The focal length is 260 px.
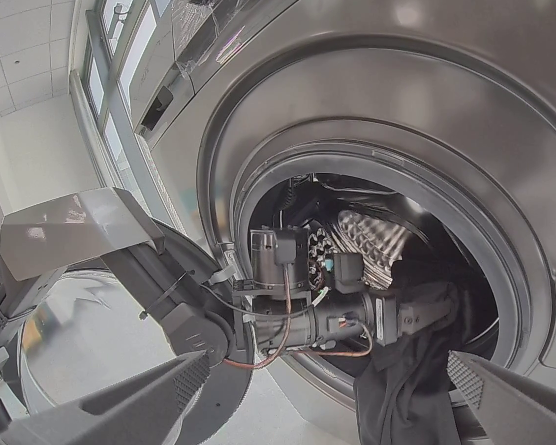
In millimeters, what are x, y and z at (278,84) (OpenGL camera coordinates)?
(-2, 100, -174)

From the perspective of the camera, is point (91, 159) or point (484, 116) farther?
point (91, 159)

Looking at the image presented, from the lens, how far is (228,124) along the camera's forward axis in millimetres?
236

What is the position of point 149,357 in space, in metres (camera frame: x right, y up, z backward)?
(-0.676, -0.677, -1.179)

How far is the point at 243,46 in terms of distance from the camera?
0.17m

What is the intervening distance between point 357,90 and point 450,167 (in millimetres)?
71

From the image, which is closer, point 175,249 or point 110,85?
point 175,249

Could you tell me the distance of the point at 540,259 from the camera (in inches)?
3.99

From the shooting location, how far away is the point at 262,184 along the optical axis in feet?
0.79

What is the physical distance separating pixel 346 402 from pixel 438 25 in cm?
46.9

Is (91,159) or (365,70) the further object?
(91,159)

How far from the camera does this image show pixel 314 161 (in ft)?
0.61

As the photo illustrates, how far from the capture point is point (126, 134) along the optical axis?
89.50 inches

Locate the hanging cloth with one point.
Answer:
[411, 429]

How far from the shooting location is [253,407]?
2.235 ft

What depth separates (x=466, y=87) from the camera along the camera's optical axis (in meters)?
0.10

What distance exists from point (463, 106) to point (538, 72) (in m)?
0.04

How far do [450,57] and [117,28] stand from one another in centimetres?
277.8
